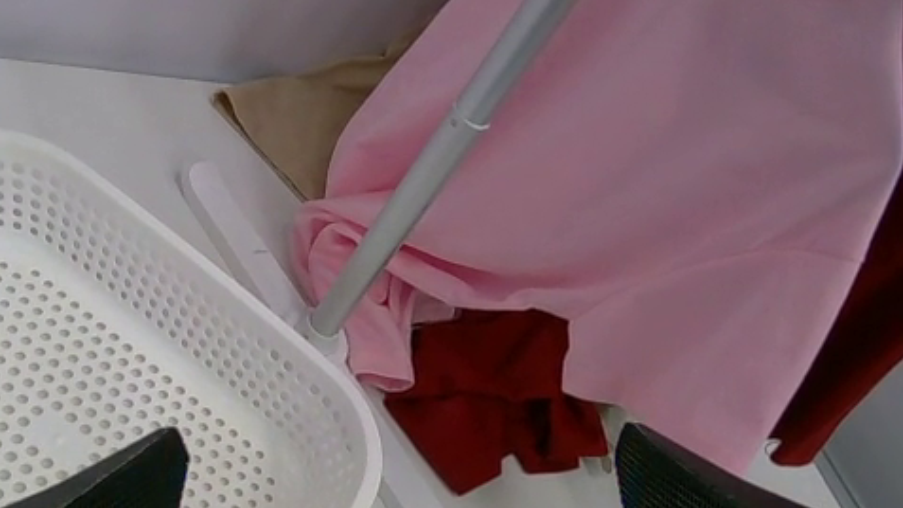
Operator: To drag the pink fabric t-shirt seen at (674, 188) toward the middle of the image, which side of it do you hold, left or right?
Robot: left
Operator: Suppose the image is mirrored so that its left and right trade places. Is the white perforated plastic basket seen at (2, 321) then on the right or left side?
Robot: right
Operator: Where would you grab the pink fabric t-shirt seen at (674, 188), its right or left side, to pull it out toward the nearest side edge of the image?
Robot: right
